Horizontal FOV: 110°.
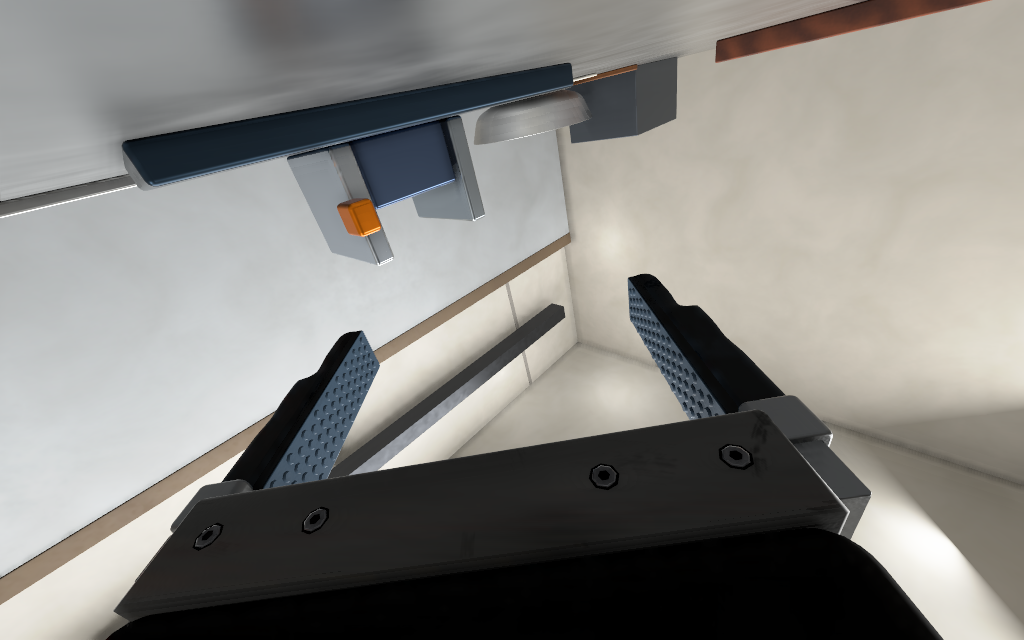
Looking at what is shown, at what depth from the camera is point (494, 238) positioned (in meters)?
2.262

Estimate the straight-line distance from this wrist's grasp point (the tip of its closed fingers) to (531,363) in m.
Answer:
2.831

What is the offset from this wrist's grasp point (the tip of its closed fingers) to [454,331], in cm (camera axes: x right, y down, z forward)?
(-35.9, 7.1, 216.0)

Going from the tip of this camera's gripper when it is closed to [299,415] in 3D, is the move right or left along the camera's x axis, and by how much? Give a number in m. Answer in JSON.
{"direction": "left", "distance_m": 0.059}

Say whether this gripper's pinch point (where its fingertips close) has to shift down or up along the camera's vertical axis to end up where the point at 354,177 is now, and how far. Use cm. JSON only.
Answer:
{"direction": "up", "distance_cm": 6.2}

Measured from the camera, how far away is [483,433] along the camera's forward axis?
266.3 cm

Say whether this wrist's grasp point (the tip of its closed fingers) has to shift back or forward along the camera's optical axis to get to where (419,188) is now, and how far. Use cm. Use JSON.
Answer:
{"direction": "forward", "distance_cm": 2.8}

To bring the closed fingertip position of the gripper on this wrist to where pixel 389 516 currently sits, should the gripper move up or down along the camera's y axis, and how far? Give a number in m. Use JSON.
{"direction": "down", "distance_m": 0.031}

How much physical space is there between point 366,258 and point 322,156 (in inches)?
1.83

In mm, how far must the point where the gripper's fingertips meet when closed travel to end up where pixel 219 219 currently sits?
1606

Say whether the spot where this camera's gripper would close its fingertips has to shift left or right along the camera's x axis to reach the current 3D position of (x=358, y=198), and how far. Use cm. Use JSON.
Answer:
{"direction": "left", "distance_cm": 5.4}

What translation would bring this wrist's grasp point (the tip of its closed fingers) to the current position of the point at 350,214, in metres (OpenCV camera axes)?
(-0.054, -0.042, -0.017)

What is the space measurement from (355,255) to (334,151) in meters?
0.052

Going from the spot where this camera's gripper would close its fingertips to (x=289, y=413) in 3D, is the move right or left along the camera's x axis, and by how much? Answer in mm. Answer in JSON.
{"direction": "left", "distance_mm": 62}

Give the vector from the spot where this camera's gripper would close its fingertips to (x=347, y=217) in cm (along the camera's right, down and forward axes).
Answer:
(-5.7, -4.1, -1.3)

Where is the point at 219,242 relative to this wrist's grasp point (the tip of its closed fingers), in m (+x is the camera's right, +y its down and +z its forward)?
(-1.061, -0.285, 1.175)

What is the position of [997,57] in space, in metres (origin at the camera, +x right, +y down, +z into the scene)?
(1.599, -0.865, 1.200)

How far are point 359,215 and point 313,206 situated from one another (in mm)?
73

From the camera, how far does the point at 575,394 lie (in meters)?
2.806

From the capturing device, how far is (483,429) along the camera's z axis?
2.696 m
